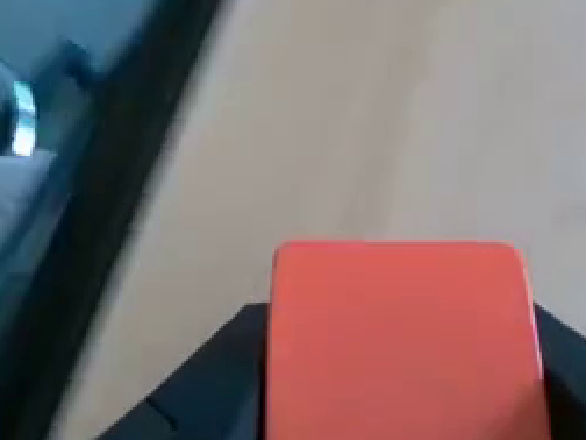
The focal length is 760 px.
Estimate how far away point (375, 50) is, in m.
0.165
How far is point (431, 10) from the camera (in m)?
0.165
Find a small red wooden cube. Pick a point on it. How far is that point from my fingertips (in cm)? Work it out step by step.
Where the fingertips would meet: at (376, 333), depth ~ 10.9 cm
Small red wooden cube: at (403, 366), depth ~ 7.9 cm
Forward = object depth - fingertip depth = 7.9 - 10.9 = -3.0 cm
Right of the fingertips ~ 0.0 cm
Down from the fingertips ~ -0.2 cm
Distance = sqrt(forward**2 + right**2 + down**2) = sqrt((-3.0)**2 + 0.0**2 + (-0.2)**2) = 3.0 cm
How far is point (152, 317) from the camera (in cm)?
14.9
